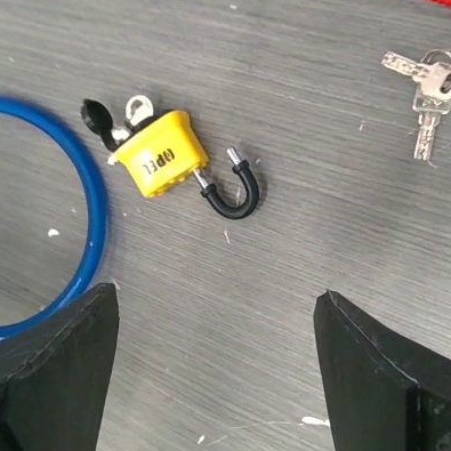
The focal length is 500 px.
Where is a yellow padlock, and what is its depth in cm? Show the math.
Position in the image: (156, 147)
Edges: (142, 192), (191, 126)
Apparent size = sqrt((191 - 142)**2 + (192 - 126)**2) = 82 px
Actual size ~ 5.0 cm
Distance from the camera = focal length * actual size / apparent size = 500 * 5.0 / 82 = 30.5 cm
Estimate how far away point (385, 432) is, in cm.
8.4
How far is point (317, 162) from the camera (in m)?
0.283
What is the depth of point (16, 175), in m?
0.378
